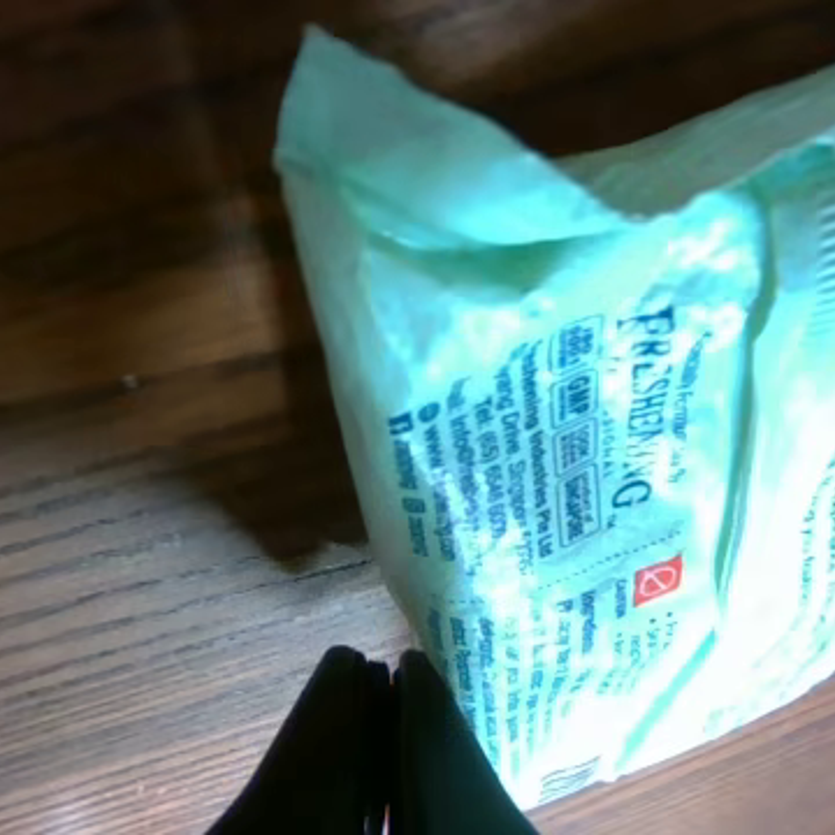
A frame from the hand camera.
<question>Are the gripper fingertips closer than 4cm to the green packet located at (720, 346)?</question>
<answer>No.</answer>
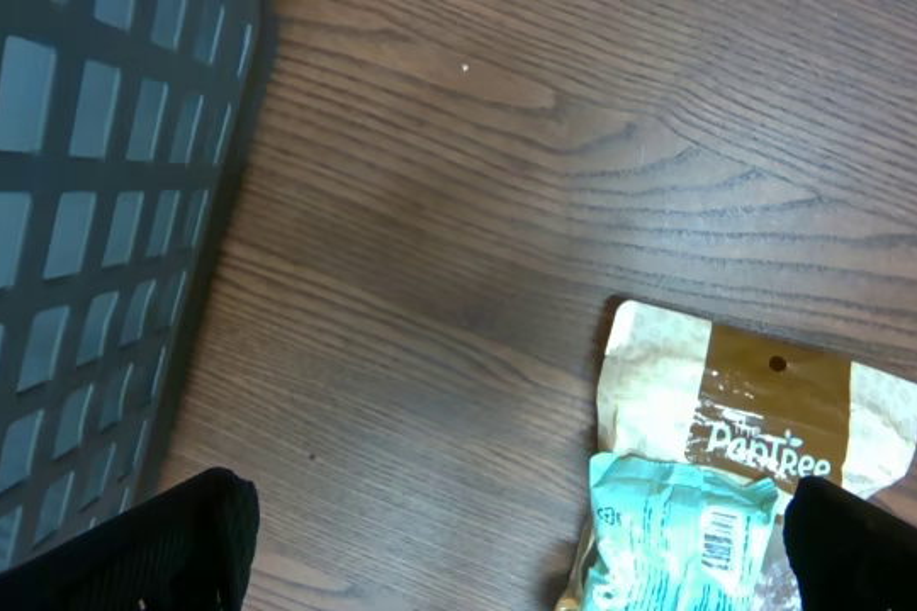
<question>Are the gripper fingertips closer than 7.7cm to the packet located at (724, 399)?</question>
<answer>No.</answer>
